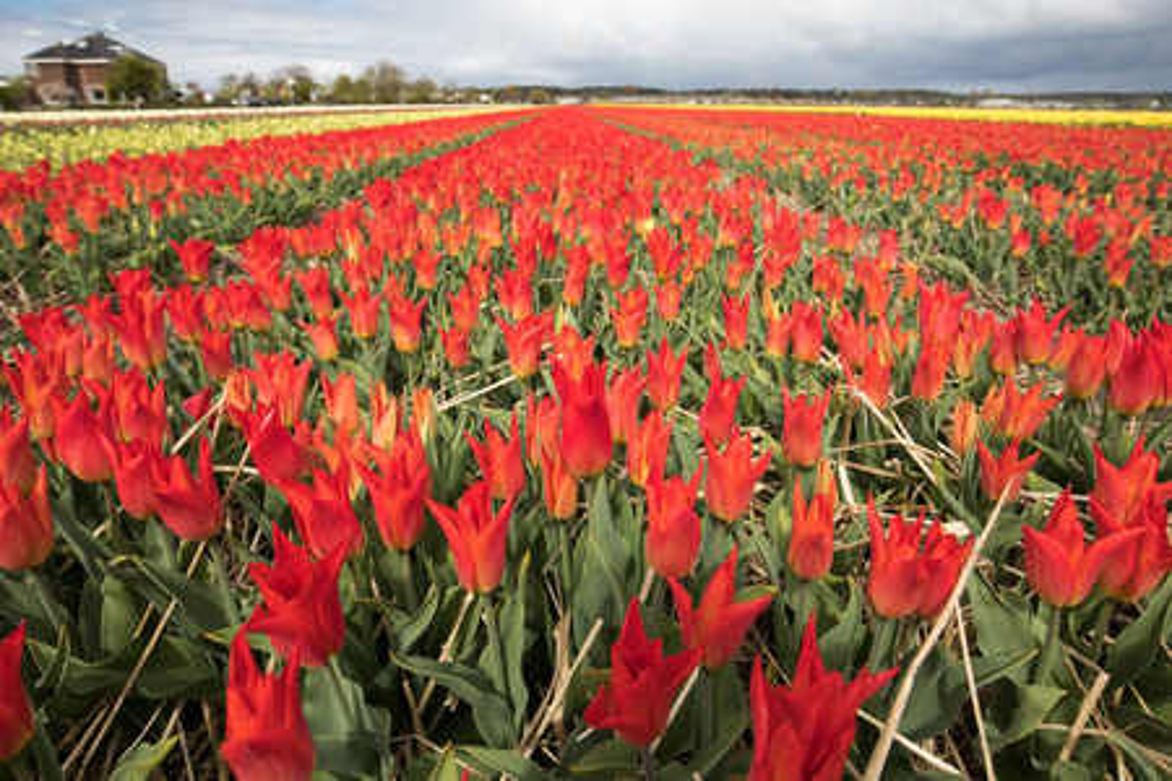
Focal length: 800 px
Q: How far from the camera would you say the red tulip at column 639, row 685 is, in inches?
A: 15.6 inches
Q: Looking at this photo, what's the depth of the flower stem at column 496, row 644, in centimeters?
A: 55.0 centimeters
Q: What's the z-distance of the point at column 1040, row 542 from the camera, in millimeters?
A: 486 millimeters
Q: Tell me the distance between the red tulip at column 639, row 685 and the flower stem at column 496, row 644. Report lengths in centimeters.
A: 18.0 centimeters
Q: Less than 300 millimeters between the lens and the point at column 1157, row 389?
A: No
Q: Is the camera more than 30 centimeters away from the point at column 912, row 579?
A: Yes
